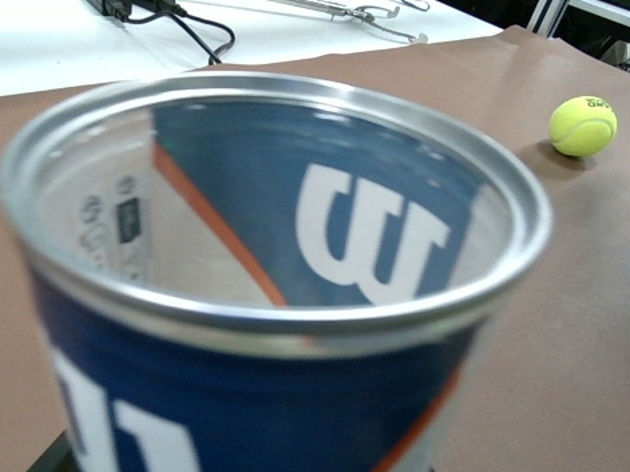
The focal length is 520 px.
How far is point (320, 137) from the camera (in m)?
0.14
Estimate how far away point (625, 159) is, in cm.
62.1
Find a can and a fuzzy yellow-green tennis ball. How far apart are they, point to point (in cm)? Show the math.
Can: pixel (276, 262), depth ≈ 15.1 cm
Fuzzy yellow-green tennis ball: pixel (582, 126), depth ≈ 56.4 cm
Gap across the image ≈ 37.3 cm
Depth gap = 56.4 − 15.1 = 41.3 cm
Total distance = √(gap across the image² + depth gap²) = √(37.3² + 41.3²) = 55.7 cm
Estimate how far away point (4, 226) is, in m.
0.36
